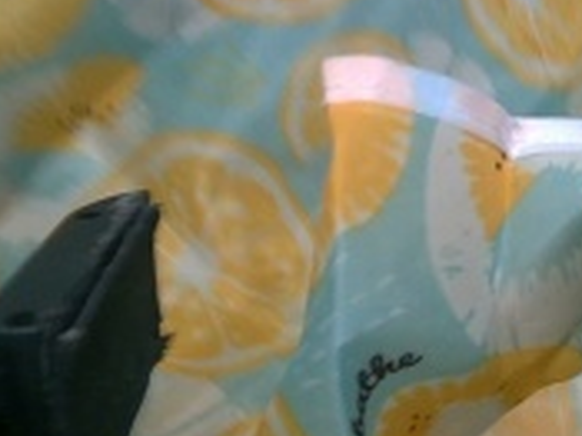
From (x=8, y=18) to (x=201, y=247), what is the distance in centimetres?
5.7

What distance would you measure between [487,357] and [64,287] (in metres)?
0.051

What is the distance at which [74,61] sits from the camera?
145 mm

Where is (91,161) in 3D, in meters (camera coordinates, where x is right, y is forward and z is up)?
(-0.041, 0.151, 0.012)

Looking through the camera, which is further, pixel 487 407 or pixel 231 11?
pixel 231 11

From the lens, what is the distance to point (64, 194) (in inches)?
5.87

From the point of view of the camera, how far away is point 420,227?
8.6cm

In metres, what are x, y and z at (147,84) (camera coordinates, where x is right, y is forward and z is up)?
(-0.030, 0.154, 0.029)

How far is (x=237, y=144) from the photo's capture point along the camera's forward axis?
0.490ft

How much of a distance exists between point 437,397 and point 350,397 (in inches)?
0.49

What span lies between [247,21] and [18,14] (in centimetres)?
4.7

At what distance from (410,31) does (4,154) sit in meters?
0.091

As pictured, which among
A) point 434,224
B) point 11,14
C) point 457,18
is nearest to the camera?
point 434,224

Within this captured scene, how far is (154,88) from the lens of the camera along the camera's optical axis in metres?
0.154

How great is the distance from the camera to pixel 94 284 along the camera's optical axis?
0.251 feet

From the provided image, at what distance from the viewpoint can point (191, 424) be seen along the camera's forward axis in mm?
135

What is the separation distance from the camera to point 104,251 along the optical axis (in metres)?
0.082

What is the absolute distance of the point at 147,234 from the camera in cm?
9.3

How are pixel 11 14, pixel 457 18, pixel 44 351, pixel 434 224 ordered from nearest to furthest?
pixel 44 351 → pixel 434 224 → pixel 11 14 → pixel 457 18

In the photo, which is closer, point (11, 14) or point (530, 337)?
point (530, 337)

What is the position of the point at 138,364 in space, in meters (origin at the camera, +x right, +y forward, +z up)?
(-0.019, 0.090, -0.018)

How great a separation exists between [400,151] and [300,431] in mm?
35
